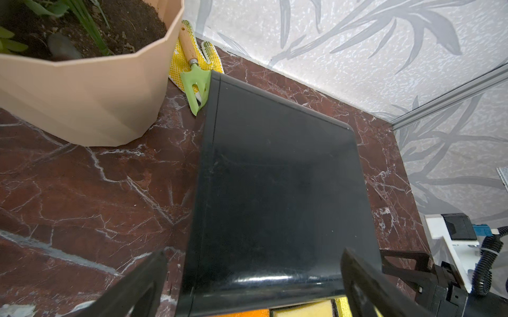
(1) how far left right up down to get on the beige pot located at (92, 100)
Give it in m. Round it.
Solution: 0.13 m to the left and 0.06 m up.
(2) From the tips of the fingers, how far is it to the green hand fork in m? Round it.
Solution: Approximately 0.35 m.
